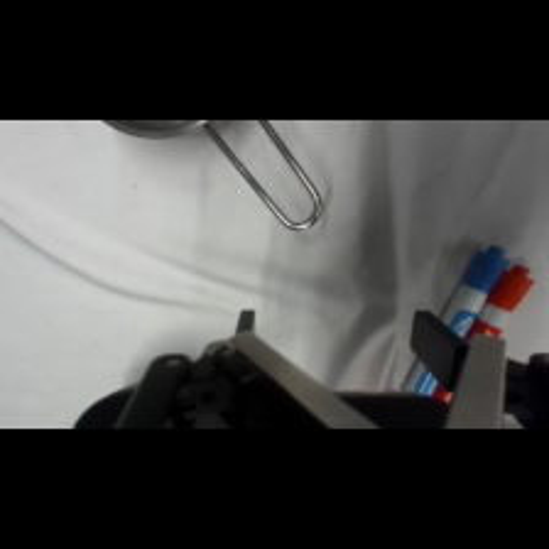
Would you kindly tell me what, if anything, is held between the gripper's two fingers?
Nothing; the gripper is open
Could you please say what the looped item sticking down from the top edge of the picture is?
A metal wire handle
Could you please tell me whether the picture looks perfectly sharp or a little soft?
A little soft
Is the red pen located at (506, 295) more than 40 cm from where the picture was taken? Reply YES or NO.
NO
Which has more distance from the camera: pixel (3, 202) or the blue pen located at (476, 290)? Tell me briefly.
Farther: pixel (3, 202)
